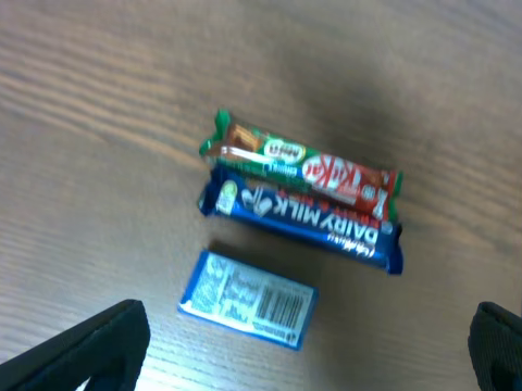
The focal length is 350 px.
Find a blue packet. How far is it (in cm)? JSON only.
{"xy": [236, 297], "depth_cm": 21.0}
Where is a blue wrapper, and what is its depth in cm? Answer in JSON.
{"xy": [295, 215], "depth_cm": 23.3}
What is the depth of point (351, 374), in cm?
23.3
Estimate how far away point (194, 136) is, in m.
0.25
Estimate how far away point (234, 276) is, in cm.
21.2
